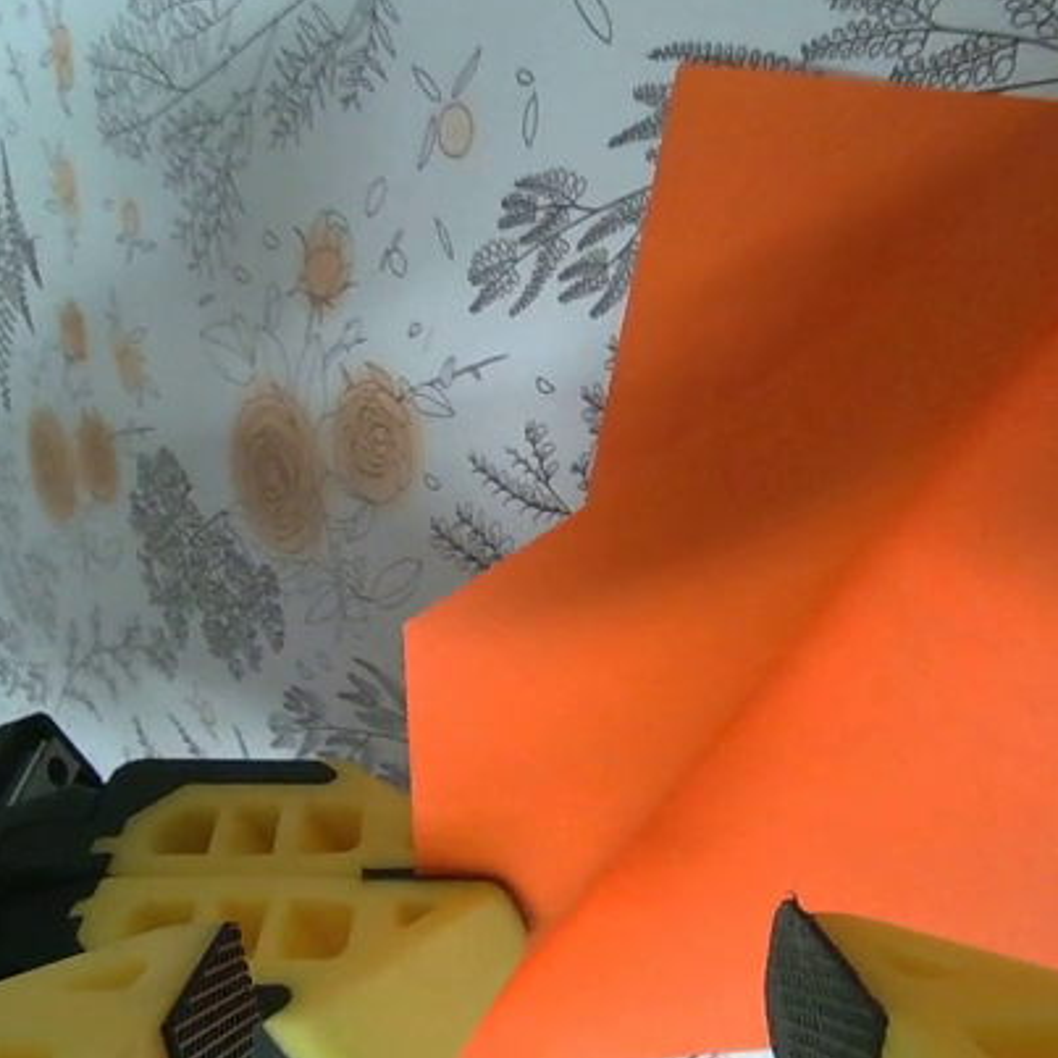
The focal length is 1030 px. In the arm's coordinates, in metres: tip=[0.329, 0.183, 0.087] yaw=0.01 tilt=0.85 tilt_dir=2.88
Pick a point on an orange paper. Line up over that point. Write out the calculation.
Orange paper: at (922, 626)
Where the gripper would land: (887, 747)
Gap right in the image ≈ 0.003 m
Gap up in the image ≈ 0.018 m
Image right, in the arm's axes = (cos(yaw), sin(yaw)) = (cos(0.01), sin(0.01)) = (1.000, 0.010)
Image up, in the arm's axes = (-sin(yaw), cos(yaw)) = (-0.010, 1.000)
Move = gap right · image right + gap up · image up = 0.003 · (1.000, 0.010) + 0.018 · (-0.010, 1.000) = (0.003, 0.018) m
Goal = tip + move = (0.329, 0.183) + (0.003, 0.018) = (0.332, 0.201) m
Distance to move = √(0.003² + 0.018²) = 0.018 m
Lined up to begin with (within 0.02 m)? 0.018 < 0.02, so yes
